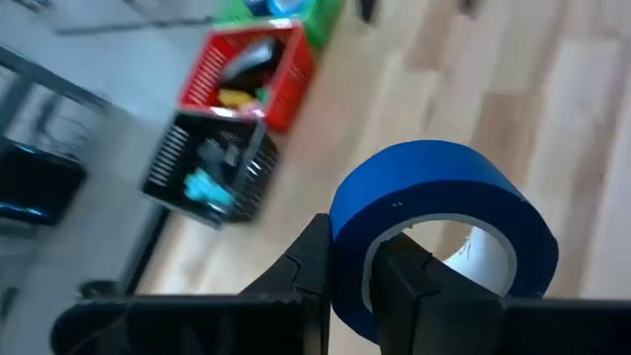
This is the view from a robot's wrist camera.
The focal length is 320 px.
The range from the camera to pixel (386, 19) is 14in.
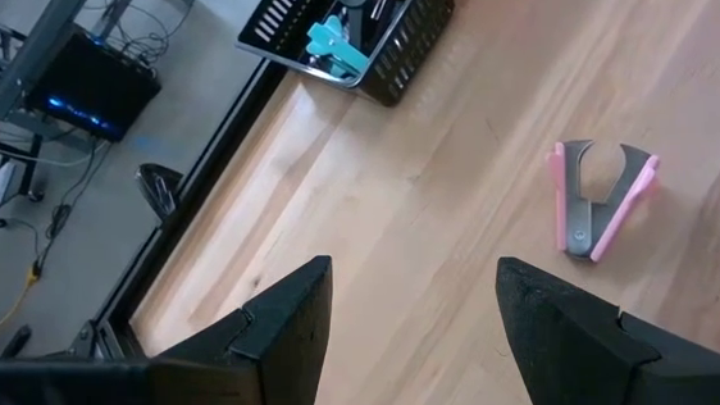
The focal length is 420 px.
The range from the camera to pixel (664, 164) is 8in.
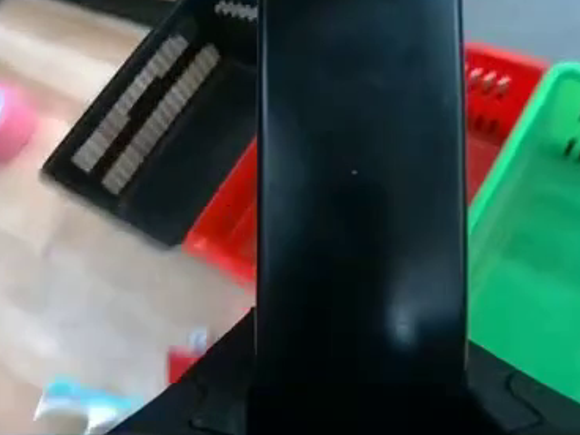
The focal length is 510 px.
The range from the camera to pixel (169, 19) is 12in.
